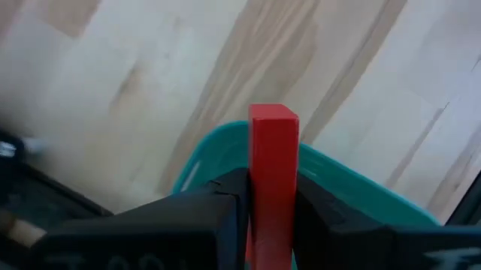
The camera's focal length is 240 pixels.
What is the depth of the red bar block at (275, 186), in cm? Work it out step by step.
Real span ≈ 1.5 cm
Opposite edges: (250, 186), (296, 187)
Apparent span = √((296 − 250)² + (187 − 186)²) = 46 px
Depth = focal length × real span / apparent span = 240 × 1.5 / 46 = 7.8 cm
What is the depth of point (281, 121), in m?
0.076
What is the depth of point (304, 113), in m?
0.193
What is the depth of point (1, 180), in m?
0.158
